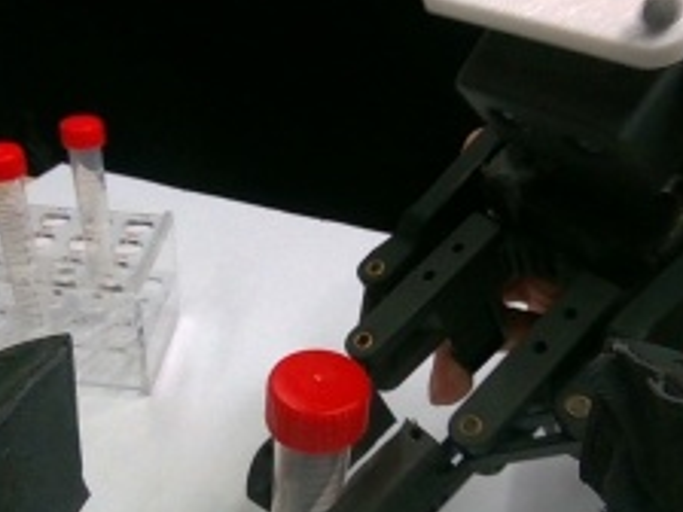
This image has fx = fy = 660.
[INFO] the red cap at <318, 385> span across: 2.1 centimeters.
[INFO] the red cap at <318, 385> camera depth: 13.5 centimeters.
